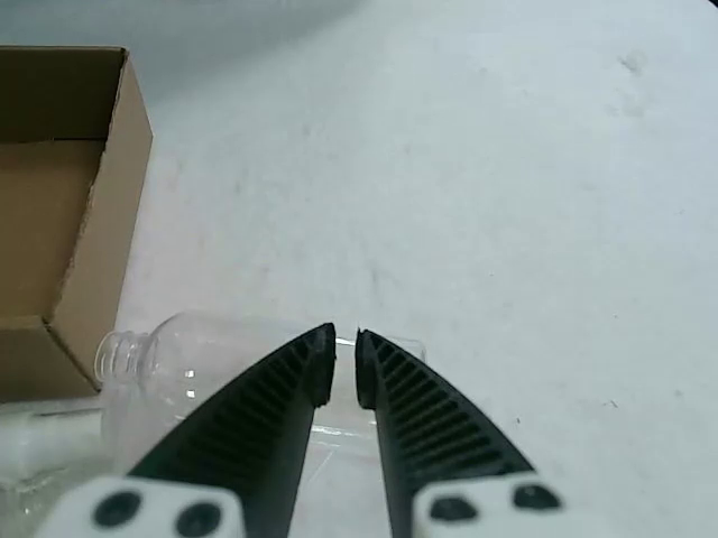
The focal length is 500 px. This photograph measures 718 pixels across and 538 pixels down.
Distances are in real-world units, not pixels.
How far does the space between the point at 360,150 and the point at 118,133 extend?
140 millimetres

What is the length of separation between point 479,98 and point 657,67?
0.173 metres

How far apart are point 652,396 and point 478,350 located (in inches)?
3.22

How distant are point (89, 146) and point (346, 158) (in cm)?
14.8

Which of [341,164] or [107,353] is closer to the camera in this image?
[107,353]

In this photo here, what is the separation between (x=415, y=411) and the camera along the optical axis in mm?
104

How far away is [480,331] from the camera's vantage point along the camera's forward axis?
0.245 metres

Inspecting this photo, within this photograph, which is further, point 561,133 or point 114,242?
point 561,133

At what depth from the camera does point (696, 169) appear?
1.125 feet

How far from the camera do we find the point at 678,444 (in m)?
0.221

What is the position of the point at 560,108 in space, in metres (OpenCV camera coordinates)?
(0.141, -0.119, 0.374)

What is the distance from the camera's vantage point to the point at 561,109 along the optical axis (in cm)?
37.3

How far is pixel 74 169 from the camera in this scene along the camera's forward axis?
11.03 inches

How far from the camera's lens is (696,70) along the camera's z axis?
0.425 meters

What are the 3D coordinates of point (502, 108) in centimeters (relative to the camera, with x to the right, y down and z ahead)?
(9.6, -11.7, 36.7)

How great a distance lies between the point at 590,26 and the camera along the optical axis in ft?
1.488

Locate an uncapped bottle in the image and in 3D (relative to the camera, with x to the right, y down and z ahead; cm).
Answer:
(190, 360), at (-7.9, 4.0, 22.4)

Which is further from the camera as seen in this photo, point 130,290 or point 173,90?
point 173,90
